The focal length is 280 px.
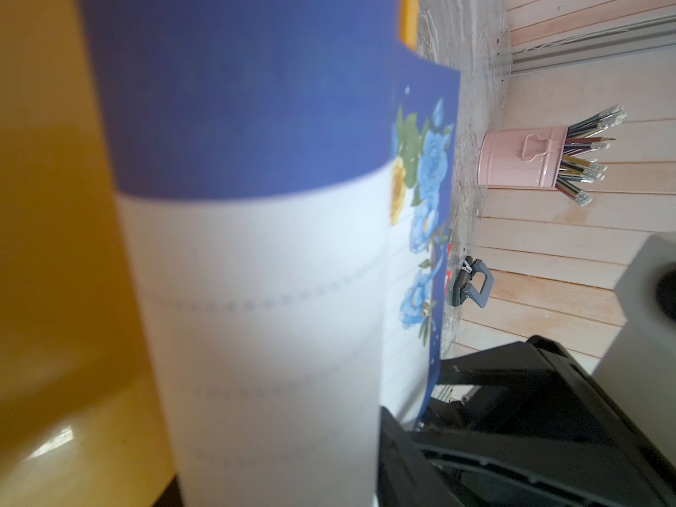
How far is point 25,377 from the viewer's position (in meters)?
0.068

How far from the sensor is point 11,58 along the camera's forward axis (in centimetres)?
5.7

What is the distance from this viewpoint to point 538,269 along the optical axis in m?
0.695

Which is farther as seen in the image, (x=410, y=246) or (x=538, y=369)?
(x=538, y=369)

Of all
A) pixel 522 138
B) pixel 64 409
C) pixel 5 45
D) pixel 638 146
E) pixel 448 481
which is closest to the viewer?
pixel 5 45

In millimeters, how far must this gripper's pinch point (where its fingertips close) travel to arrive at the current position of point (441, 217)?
85

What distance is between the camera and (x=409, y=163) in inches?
3.57

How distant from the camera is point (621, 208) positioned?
628 mm

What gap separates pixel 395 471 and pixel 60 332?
99 millimetres

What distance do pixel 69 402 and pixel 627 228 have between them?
2.774 ft

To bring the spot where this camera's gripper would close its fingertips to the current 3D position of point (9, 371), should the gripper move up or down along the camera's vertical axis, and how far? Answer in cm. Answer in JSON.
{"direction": "up", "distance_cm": 2.3}

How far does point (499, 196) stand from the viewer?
0.724 meters

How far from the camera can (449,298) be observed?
0.547 meters

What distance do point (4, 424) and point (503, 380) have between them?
0.624 feet

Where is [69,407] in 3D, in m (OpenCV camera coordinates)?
(-0.084, 0.045, 0.078)

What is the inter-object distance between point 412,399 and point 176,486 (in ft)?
0.313

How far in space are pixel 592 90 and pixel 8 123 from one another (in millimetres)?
860

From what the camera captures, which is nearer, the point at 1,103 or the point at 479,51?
the point at 1,103

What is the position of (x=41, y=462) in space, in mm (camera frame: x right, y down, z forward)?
(-89, 59, 73)

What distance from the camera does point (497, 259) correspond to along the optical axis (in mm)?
731

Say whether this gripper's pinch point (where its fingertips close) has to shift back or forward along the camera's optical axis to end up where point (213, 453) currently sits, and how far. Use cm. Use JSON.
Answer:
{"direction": "back", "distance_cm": 4.8}

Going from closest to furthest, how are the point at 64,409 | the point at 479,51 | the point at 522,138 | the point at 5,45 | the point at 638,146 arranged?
the point at 5,45 → the point at 64,409 → the point at 479,51 → the point at 522,138 → the point at 638,146

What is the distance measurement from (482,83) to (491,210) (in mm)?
339

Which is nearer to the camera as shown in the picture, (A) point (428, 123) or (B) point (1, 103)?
(B) point (1, 103)

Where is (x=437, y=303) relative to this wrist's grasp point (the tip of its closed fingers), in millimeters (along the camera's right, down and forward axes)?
(53, -32, 34)

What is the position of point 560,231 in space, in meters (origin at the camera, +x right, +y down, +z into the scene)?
(0.471, -0.043, 0.673)

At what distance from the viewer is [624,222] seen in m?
0.628
